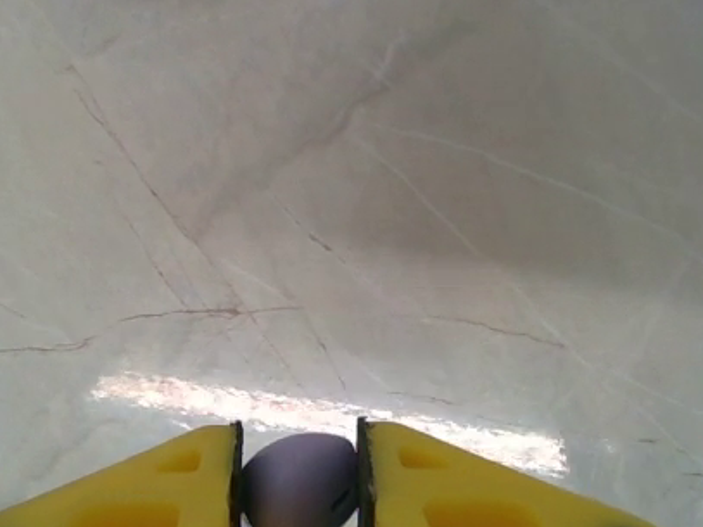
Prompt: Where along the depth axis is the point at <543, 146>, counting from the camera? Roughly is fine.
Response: 12 cm

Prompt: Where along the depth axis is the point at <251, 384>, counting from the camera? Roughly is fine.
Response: 14 cm

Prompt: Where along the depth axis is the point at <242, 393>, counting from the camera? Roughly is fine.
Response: 14 cm

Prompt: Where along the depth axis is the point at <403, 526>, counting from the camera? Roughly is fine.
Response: 7 cm

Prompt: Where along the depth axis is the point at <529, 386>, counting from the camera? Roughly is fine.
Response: 13 cm

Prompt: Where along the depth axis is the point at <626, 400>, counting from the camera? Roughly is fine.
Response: 13 cm

